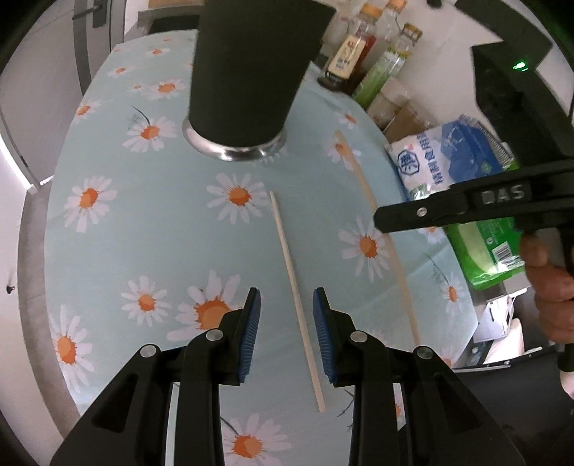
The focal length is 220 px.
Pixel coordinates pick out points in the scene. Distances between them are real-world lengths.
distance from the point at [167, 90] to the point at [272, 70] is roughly 19.7 centimetres
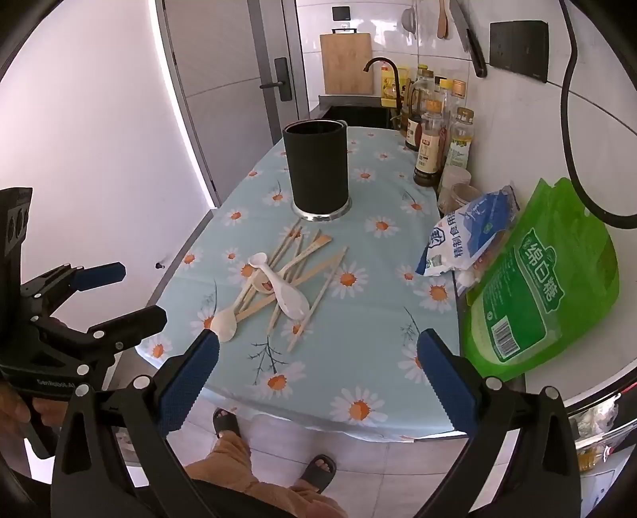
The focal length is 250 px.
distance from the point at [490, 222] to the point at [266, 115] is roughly 146.3 centimetres
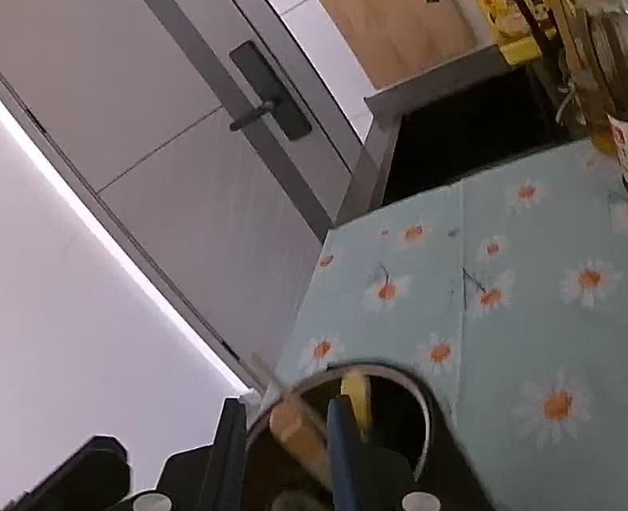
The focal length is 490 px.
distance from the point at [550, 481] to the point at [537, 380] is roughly 9.0 centimetres
